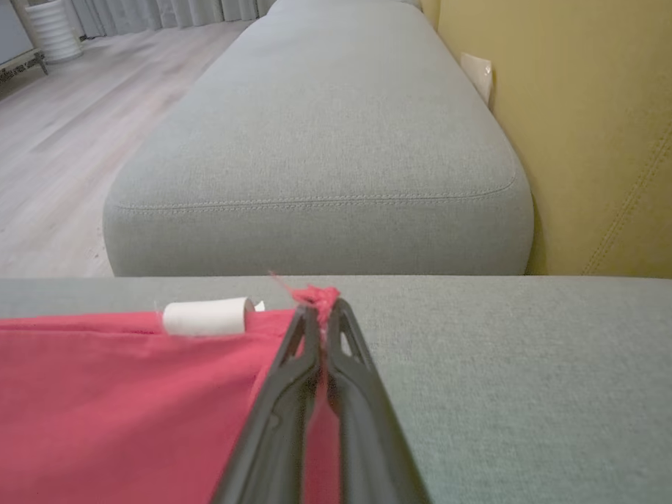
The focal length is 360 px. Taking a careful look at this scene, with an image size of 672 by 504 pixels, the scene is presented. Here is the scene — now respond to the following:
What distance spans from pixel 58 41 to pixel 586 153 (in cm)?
342.8

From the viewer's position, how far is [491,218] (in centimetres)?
42.6

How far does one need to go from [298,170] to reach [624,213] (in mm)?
339

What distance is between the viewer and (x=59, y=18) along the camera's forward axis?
8.266ft

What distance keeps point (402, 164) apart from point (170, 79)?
6.743 feet

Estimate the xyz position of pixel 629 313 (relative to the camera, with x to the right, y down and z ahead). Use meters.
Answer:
(0.195, 0.041, 0.242)

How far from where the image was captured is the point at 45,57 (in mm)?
2551

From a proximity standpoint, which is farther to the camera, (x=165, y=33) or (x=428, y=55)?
(x=165, y=33)

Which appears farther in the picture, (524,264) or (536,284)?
(524,264)

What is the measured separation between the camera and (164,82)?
198.8cm

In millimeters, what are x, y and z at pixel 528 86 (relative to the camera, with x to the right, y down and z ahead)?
(260, -223, 514)

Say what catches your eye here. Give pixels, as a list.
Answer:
- white tag [205, 318]

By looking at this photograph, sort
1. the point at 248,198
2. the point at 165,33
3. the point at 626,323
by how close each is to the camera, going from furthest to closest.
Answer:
the point at 165,33
the point at 248,198
the point at 626,323

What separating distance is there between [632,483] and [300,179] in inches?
14.96

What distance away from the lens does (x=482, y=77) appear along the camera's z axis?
2.170 ft

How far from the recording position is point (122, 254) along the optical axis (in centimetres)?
45.8

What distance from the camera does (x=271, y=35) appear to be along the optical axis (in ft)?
2.93

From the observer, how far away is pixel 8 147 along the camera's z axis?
1.50 m
